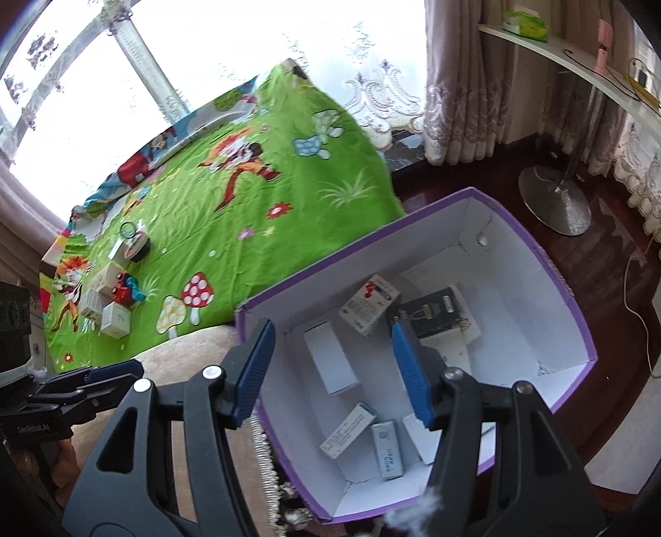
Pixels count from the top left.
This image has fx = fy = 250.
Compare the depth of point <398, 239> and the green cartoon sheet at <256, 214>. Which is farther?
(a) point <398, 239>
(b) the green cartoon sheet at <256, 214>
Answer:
b
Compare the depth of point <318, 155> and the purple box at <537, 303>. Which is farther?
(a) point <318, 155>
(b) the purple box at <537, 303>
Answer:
a
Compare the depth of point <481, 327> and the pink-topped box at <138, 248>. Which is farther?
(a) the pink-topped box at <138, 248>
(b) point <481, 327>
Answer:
a
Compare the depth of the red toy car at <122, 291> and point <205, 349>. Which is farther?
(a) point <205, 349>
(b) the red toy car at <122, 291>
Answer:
b
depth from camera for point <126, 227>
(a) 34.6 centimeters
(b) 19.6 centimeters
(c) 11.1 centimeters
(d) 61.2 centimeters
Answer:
a
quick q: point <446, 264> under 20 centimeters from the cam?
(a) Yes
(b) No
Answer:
b
